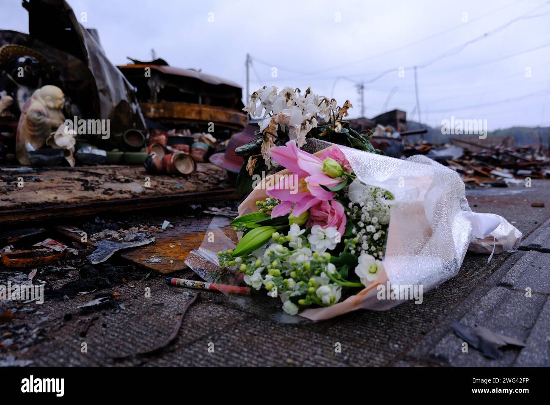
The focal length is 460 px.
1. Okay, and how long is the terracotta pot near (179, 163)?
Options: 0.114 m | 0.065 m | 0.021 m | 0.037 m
0.114 m
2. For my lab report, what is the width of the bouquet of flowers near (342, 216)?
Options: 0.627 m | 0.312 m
0.312 m
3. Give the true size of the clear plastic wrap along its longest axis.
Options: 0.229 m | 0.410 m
0.410 m
